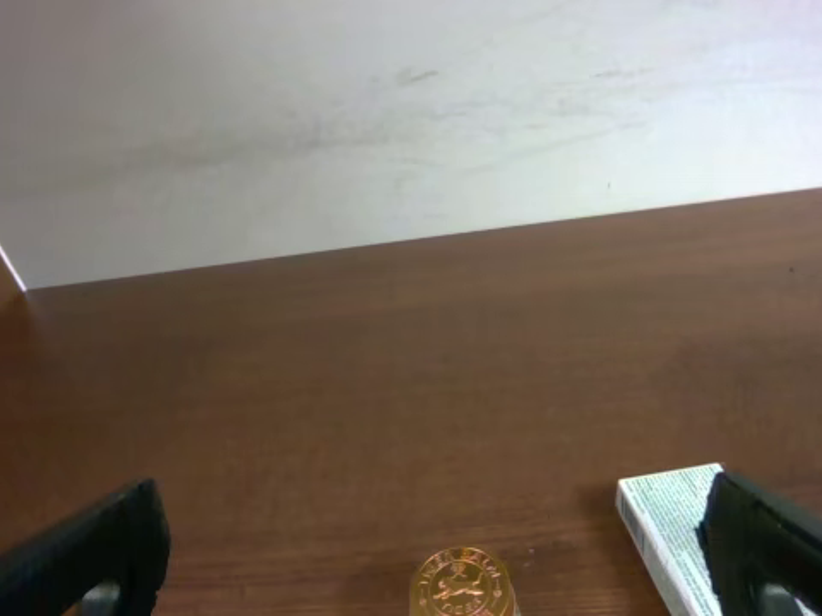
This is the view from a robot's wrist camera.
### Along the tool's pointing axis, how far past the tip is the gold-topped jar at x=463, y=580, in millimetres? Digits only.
70

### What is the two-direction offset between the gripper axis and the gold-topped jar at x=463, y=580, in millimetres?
right by 9; down by 110

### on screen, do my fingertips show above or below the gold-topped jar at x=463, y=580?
above

